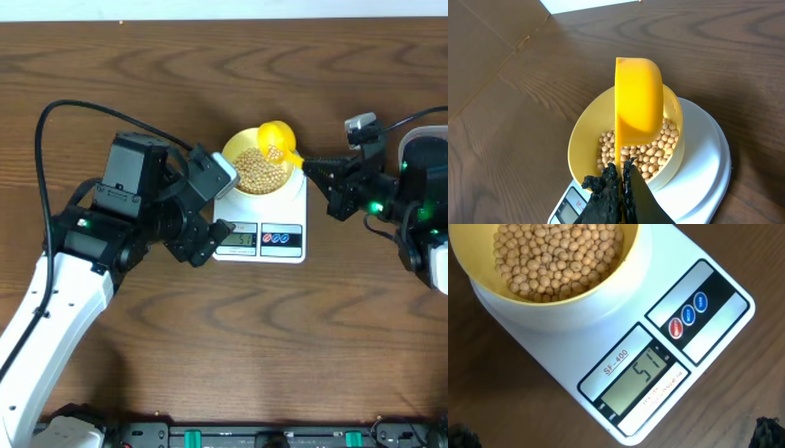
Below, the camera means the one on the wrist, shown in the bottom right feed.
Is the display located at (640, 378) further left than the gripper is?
No.

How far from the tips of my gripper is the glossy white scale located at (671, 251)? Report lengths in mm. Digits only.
202

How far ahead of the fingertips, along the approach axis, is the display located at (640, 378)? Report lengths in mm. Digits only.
136

